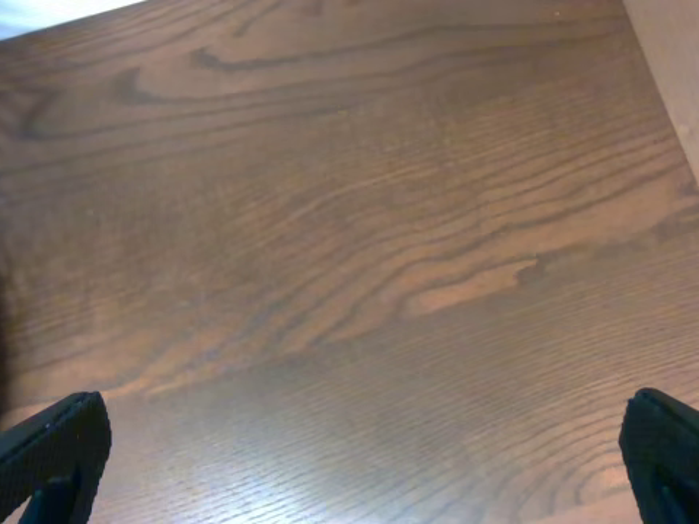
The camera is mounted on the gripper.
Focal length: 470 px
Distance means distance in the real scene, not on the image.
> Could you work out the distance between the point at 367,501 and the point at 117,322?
That's roughly 25.5 cm.
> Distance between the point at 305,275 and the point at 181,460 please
Estimated: 18.1 cm.
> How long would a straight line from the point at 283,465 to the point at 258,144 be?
Somewhere around 27.1 cm.
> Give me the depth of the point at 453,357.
It's roughly 38.5 cm from the lens.
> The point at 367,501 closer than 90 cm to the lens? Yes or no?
Yes.
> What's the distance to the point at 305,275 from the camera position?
Roughly 40.2 cm.
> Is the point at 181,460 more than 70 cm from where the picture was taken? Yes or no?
No.
